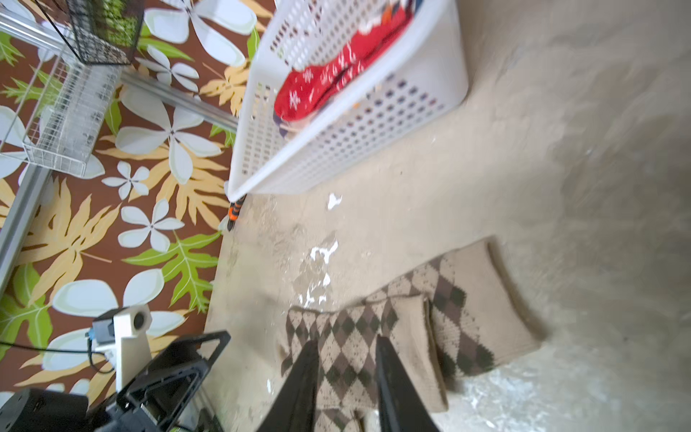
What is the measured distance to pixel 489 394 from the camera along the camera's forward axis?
0.15m

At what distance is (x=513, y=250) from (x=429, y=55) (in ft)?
0.42

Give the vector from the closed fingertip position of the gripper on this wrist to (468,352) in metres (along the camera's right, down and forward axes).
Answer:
(0.086, 0.038, 0.072)

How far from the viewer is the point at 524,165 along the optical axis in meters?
0.17

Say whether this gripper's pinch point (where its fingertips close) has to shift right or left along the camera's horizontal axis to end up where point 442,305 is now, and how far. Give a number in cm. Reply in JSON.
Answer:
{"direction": "right", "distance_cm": 7.6}

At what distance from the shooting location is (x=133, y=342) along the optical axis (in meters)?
0.30

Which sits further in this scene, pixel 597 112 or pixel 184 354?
pixel 184 354

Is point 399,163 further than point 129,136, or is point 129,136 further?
point 129,136

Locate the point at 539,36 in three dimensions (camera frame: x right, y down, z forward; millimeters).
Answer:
(142, -121, 175)

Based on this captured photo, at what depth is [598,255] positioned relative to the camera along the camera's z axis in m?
0.13

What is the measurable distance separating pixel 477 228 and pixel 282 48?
0.40m

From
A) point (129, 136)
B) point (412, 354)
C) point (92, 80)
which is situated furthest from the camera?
point (129, 136)

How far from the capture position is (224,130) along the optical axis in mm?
845

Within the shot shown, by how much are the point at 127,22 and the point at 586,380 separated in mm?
844

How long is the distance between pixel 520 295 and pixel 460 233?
0.176 ft

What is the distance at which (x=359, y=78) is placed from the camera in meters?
0.15

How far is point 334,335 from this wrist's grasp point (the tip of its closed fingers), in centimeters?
17.4

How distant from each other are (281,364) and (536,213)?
1.149 feet

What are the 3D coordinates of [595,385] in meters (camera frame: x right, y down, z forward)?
(0.126, 0.080, 0.121)

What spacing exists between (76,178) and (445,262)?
0.85m

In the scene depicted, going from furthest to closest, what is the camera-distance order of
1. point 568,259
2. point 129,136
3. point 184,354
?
point 129,136 → point 184,354 → point 568,259

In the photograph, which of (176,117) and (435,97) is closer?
(435,97)

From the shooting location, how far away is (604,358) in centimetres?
12.1

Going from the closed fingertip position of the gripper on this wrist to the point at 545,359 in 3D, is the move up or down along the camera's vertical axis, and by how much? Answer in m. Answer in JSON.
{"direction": "down", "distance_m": 0.026}

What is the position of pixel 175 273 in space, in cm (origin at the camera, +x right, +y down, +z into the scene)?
(-49.3, 15.9, 70.8)

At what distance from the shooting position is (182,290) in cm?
71.5

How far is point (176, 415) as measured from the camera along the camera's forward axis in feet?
0.92
